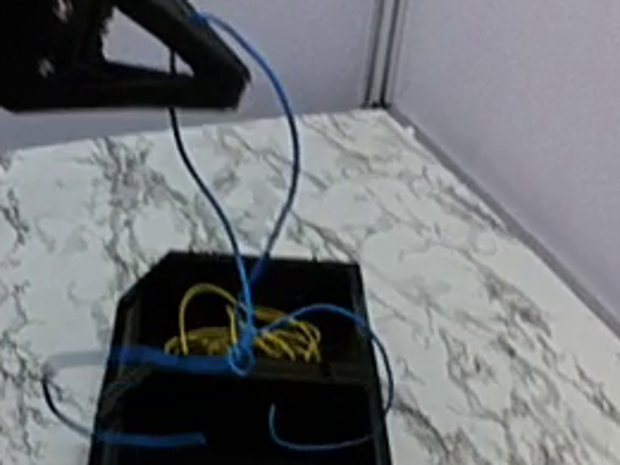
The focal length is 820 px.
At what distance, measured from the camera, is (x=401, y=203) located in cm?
84.9

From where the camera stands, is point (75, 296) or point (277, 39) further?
point (277, 39)

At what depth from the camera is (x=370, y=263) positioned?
75.4 centimetres

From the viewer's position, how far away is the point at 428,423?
1.931 feet

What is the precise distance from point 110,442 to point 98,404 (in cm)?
4.0

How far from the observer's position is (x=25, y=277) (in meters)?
0.675

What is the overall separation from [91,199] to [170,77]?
0.554 metres

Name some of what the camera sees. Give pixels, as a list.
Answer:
- blue cable (296,144)

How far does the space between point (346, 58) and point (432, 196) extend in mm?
281

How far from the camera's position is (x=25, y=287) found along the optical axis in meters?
0.664

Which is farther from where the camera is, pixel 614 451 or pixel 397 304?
pixel 397 304

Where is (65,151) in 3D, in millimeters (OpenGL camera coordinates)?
(-264, 91, -868)

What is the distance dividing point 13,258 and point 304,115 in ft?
1.610

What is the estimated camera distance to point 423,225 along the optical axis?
82.0 centimetres

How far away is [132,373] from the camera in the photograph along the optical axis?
0.513 metres

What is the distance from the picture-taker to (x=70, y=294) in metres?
0.663

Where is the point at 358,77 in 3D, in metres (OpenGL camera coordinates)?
(0.067, 0.207, -1.091)

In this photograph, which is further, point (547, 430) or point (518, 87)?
point (518, 87)
